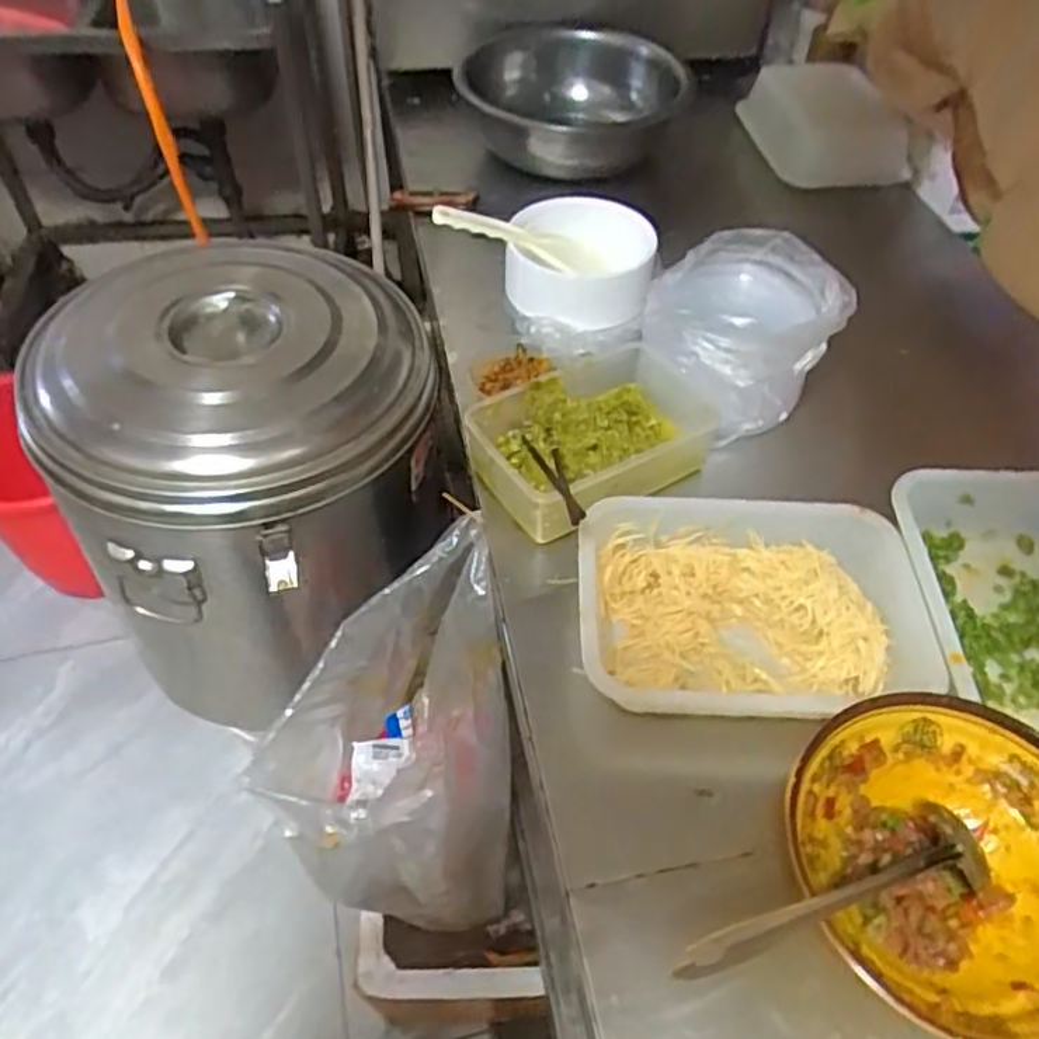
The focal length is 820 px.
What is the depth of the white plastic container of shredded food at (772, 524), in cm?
70.3
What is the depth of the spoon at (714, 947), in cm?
52.2
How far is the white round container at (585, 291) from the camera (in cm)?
96.4
